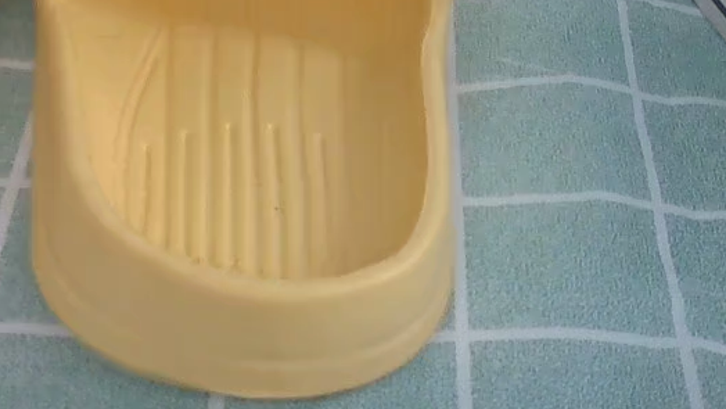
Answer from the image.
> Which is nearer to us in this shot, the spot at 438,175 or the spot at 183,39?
the spot at 438,175
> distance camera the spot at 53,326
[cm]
25.4 centimetres
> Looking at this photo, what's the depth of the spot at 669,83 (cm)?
31.5 centimetres
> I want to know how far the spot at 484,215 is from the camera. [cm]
27.9 centimetres
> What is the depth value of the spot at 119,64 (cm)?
28.5 centimetres
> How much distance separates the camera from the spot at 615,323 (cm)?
26.0 centimetres
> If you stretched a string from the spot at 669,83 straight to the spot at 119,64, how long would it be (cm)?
13.5 centimetres
